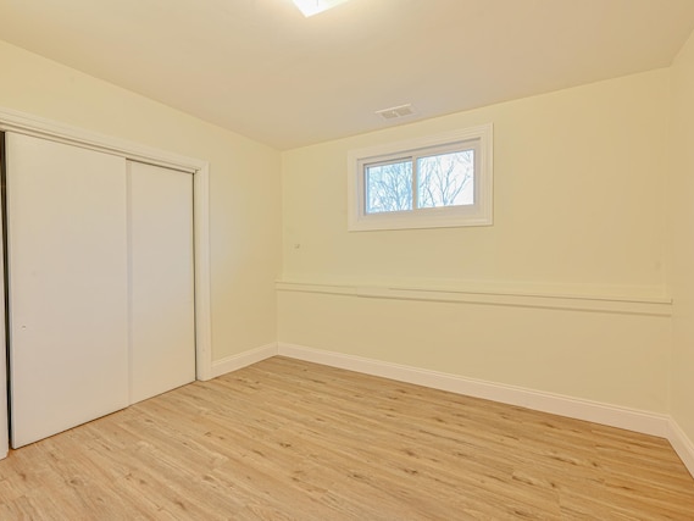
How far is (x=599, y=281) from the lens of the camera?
2.47 m

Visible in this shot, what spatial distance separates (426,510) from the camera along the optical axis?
63.1 inches

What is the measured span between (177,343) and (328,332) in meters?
1.50

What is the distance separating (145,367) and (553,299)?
327 cm

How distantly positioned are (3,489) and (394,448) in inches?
83.2

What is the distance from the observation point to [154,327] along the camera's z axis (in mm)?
2815

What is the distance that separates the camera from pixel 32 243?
2.08 meters

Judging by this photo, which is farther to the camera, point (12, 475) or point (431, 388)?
point (431, 388)

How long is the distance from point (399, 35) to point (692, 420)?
2709 mm

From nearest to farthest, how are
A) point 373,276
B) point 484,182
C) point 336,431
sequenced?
point 336,431
point 484,182
point 373,276

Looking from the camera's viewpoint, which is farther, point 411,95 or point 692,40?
point 411,95

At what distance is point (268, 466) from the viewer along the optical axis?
1914mm

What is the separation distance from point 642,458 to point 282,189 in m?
3.81

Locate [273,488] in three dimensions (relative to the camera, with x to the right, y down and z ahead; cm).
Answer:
(-38, 119, 174)

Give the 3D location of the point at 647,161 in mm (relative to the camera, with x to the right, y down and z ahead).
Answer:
(2025, -667, 2333)

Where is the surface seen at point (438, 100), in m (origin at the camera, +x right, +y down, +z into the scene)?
(0.73, -1.29, 2.73)

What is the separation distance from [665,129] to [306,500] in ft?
10.3

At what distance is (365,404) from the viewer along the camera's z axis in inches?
107

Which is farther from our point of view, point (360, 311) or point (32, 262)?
point (360, 311)

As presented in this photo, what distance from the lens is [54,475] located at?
1.81 meters

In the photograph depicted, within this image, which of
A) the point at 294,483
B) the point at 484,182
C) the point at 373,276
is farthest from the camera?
the point at 373,276

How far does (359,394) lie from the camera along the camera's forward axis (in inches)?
114

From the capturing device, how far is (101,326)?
243 centimetres
